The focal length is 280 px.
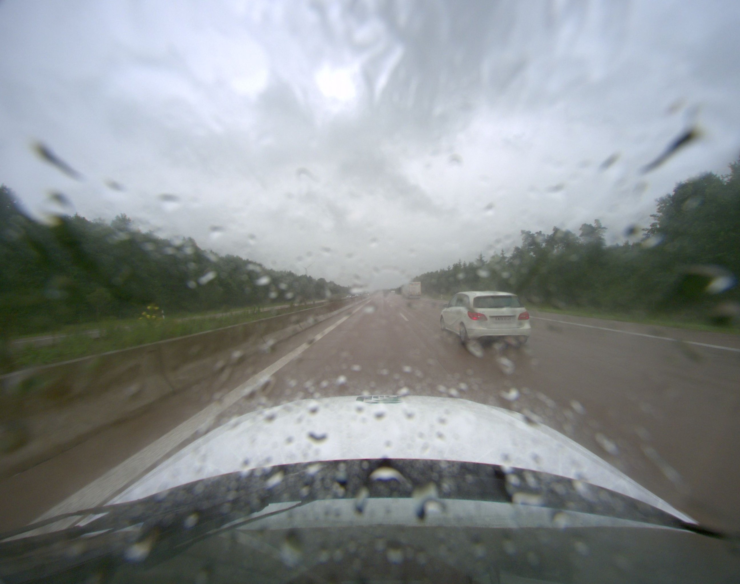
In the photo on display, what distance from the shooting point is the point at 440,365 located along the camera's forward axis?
564cm

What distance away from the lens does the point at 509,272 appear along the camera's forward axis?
175ft

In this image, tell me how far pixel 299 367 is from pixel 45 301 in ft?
106

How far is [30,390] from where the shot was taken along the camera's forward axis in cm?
269

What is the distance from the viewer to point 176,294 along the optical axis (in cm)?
5697

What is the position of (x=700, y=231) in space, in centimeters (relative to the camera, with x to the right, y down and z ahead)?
(2466, -437, 2097)

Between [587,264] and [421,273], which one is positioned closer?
[587,264]

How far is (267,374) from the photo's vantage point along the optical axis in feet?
17.3

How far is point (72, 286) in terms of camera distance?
37.6 m

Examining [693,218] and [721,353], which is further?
[693,218]

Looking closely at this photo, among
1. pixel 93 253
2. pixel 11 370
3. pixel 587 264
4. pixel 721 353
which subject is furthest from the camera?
pixel 93 253

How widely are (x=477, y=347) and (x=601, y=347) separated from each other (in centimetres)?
358

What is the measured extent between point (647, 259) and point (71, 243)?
73.6m

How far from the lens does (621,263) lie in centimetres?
3724

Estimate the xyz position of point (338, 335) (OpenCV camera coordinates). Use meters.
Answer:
(-1.30, 1.58, 9.77)

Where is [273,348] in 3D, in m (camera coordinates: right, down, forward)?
(-2.84, 1.59, 7.73)

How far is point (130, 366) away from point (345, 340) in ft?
18.3

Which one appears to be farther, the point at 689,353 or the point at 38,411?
the point at 689,353

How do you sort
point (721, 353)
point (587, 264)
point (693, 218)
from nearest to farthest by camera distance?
point (721, 353) < point (693, 218) < point (587, 264)

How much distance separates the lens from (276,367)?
5653 mm

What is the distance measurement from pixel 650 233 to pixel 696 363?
3591 cm

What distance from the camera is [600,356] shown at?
20.1 feet

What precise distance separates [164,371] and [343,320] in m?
11.3
